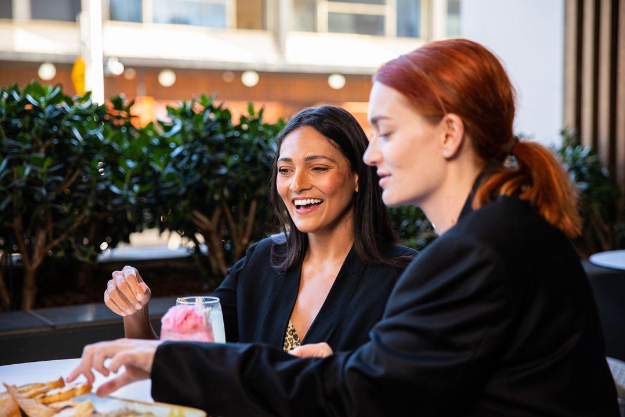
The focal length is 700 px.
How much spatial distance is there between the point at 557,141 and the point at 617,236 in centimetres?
118

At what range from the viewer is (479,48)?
1.24m

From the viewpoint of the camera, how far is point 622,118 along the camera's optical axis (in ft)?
17.9

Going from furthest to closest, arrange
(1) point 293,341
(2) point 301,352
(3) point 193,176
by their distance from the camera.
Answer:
(3) point 193,176 → (1) point 293,341 → (2) point 301,352

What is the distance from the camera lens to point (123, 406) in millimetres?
1294

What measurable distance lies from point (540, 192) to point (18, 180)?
7.95 feet

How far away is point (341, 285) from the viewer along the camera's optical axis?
2.02m

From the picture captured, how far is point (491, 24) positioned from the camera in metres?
6.45

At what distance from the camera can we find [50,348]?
8.87 ft

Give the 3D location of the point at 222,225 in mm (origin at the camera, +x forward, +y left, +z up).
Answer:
(3715, 476, -89)

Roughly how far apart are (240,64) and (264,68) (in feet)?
1.88

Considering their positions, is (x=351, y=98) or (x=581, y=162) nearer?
(x=581, y=162)

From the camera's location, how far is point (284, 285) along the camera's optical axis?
2.12 metres

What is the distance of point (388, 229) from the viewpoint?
2193 millimetres

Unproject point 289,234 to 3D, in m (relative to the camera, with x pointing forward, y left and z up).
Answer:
(2.30, 0.08, -0.08)

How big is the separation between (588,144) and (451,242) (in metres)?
5.01

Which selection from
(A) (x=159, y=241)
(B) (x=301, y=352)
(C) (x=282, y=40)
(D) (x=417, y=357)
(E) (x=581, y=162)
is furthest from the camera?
(C) (x=282, y=40)

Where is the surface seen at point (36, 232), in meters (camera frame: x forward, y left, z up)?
(3.25, 1.28, -0.11)

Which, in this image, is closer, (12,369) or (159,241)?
(12,369)

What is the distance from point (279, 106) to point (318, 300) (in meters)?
14.7

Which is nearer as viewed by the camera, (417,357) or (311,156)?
(417,357)

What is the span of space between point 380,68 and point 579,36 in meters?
5.11

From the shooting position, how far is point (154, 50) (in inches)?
606
